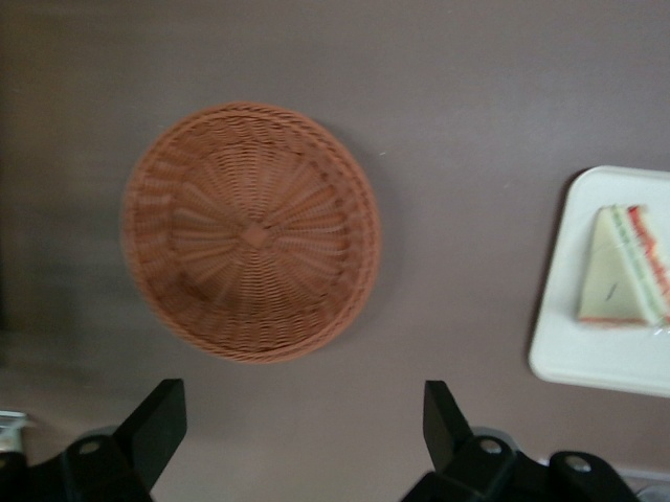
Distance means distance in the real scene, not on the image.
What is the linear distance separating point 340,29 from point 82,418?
62.8 cm

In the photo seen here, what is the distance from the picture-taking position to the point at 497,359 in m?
0.52

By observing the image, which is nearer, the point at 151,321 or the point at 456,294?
the point at 456,294

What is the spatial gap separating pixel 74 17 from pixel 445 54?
0.42 m

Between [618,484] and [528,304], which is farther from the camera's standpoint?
[528,304]

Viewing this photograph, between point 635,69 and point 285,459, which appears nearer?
point 635,69

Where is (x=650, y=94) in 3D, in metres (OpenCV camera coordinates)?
(0.340, -0.176, 0.440)

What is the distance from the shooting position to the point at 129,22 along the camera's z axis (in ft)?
1.51

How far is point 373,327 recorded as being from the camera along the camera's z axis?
521 mm

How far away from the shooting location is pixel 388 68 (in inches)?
17.80

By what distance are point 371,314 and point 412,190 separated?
162mm

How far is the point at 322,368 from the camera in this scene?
53.9 centimetres

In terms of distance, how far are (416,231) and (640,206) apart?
0.26m

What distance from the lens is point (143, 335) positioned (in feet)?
1.79

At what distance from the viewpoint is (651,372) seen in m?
0.51

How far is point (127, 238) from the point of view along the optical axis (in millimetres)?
462

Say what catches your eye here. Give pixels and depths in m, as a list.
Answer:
- wedge (624,266): 0.461 m

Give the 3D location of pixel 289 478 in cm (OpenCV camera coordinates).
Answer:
(-7.0, 32.0, 58.2)
